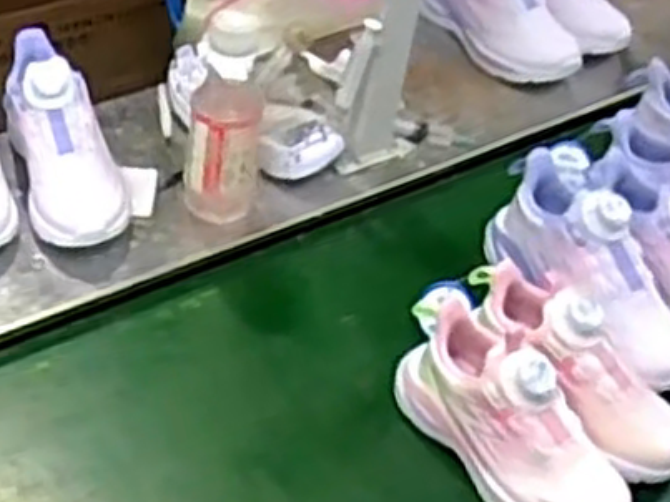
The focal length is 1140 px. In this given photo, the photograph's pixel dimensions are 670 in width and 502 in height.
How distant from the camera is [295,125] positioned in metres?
1.097

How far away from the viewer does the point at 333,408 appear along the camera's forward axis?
920mm

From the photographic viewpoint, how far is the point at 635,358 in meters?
0.950

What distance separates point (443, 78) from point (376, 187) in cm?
24.0

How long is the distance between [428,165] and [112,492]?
18.67 inches

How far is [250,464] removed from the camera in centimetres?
87.3

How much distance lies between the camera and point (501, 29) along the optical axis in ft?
4.219

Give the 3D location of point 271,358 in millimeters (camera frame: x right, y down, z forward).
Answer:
(-52, 89, 945)

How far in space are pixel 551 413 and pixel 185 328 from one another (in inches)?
11.94

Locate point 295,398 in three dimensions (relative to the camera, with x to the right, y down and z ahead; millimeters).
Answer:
(-32, 118, 922)

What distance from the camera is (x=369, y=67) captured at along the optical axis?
1.041 meters

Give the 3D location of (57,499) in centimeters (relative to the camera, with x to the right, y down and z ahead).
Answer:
(-20.2, 18.2, 81.9)

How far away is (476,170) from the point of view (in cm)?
115.6

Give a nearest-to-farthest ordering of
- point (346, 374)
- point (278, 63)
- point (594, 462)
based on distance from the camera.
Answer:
point (594, 462), point (346, 374), point (278, 63)

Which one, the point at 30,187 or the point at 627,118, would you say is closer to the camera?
the point at 30,187

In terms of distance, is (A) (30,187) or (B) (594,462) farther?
(A) (30,187)

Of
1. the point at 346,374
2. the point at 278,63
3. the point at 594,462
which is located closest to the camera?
the point at 594,462

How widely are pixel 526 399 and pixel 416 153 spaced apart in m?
0.367

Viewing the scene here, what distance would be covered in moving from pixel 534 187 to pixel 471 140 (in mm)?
147

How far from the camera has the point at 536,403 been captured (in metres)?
0.839

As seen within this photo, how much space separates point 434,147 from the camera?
3.777ft

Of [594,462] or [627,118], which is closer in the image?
[594,462]

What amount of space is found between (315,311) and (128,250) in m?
0.170
